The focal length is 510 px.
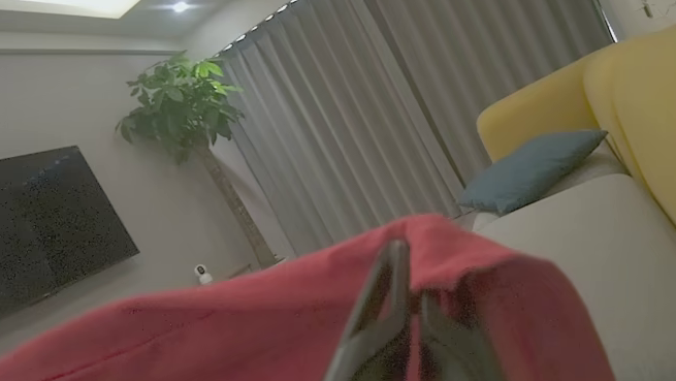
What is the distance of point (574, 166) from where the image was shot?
5.528 ft

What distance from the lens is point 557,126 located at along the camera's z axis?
8.680 feet

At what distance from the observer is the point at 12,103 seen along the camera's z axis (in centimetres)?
310.0

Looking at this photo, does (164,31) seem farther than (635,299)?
Yes

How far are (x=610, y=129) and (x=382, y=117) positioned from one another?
248.3 centimetres

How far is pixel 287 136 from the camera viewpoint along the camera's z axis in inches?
173.70

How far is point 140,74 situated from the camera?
12.409 ft

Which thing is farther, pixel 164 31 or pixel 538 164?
pixel 164 31

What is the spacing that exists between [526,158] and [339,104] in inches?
98.98

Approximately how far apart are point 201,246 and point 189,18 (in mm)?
1948

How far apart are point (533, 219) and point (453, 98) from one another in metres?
2.498

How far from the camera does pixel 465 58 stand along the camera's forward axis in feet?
12.043

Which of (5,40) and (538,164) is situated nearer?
(538,164)

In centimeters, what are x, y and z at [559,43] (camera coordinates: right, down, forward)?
(153.3, -101.8, 338.5)

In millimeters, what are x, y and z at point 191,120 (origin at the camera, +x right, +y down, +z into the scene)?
(-997, -480, 3728)

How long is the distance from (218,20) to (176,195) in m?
1.590

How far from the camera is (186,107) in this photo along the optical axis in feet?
12.151

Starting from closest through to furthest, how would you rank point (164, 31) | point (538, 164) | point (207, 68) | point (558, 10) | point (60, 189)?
point (538, 164) < point (60, 189) < point (558, 10) < point (207, 68) < point (164, 31)

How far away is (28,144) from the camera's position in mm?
3059

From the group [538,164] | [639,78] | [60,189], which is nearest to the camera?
[639,78]

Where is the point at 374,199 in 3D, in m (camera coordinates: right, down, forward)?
(0.305, 0.080, 4.198)

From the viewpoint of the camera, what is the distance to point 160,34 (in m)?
4.352

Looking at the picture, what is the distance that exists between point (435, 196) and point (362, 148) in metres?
0.706
